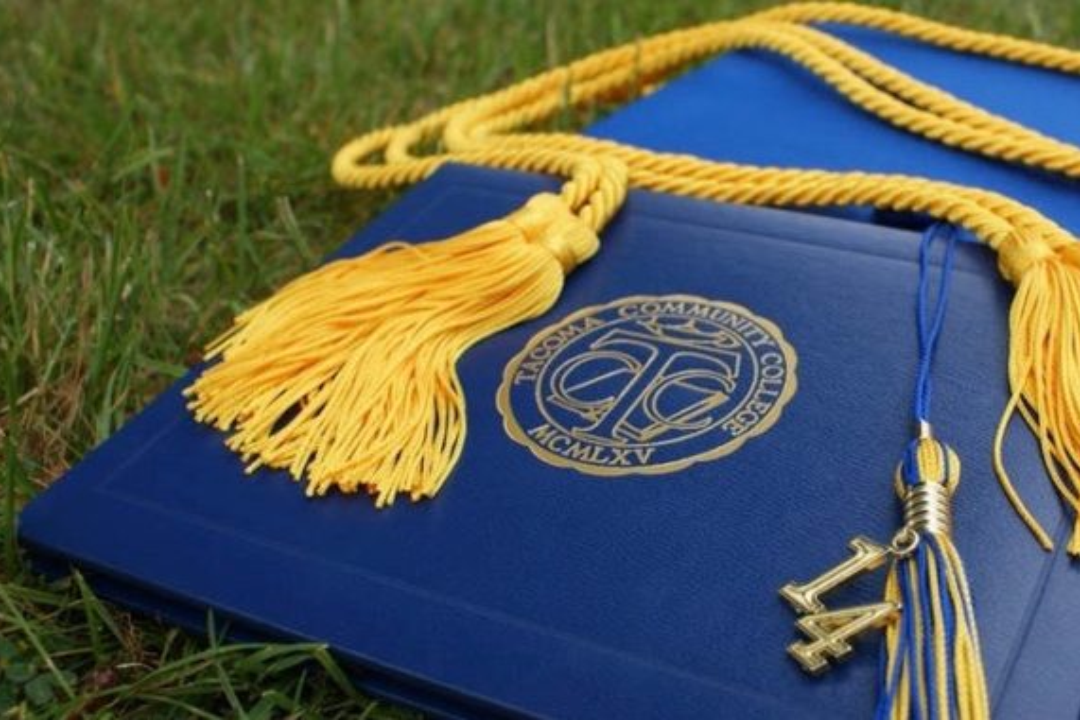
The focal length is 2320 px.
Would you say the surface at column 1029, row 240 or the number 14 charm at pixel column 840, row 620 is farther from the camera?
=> the surface at column 1029, row 240
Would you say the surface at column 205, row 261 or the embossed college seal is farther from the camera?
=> the surface at column 205, row 261
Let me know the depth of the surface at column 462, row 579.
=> 41.3 cm
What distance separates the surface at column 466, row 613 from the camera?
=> 40.8 cm
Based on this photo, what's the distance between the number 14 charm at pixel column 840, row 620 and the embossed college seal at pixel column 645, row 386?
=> 7.4 cm
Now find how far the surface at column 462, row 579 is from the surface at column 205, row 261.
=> 16.8 cm
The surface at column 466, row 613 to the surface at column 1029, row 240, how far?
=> 13.4 cm
